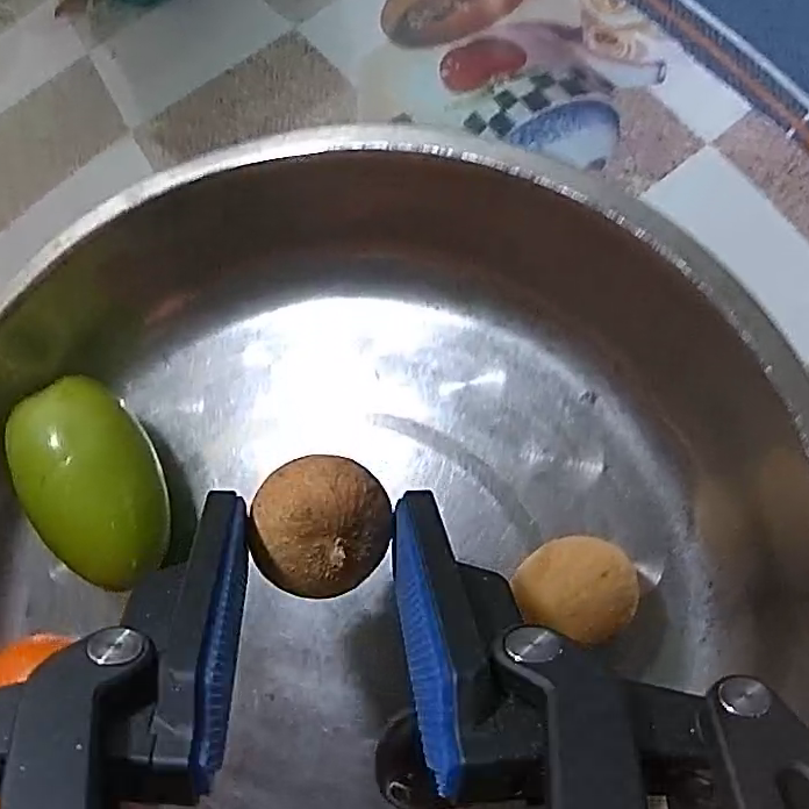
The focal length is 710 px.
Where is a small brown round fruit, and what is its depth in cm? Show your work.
Location: (319, 525)
Endpoints: (320, 455), (320, 599)
Size in the image = 599 − 455 = 144 px
Physical size ≈ 2.4 cm
Distance = focal length × physical size ÷ size in the image = 710 × 2.4 ÷ 144 = 11.8 cm
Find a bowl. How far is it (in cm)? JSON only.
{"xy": [770, 334], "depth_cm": 11.6}
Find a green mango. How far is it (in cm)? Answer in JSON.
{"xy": [86, 481], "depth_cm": 15.3}
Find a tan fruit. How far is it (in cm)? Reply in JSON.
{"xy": [578, 592], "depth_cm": 12.3}
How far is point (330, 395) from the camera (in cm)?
17.5
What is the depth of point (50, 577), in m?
0.18
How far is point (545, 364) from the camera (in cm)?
16.0
